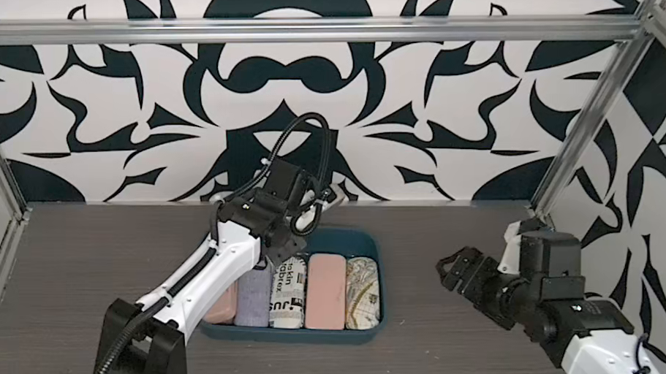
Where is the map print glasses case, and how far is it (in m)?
(362, 278), 1.015 m
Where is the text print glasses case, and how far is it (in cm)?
(286, 301), 98.4 cm
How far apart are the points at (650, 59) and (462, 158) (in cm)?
35.5
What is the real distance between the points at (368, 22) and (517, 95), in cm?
34.3
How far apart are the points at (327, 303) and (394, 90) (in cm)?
43.3
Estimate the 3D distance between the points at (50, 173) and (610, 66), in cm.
111.8
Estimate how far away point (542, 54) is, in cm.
100.4
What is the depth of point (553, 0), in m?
0.94
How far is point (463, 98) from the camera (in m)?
1.08
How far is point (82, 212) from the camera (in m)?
1.25
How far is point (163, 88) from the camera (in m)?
1.05
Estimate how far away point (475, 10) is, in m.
0.94
